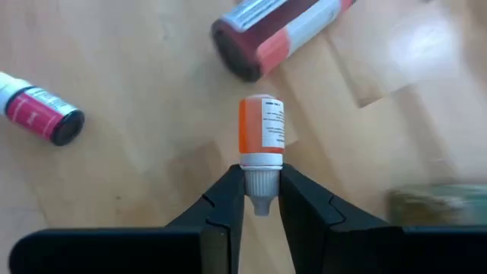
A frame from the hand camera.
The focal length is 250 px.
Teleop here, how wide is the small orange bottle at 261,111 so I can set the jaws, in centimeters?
1.7
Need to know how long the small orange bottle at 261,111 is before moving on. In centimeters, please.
4.8
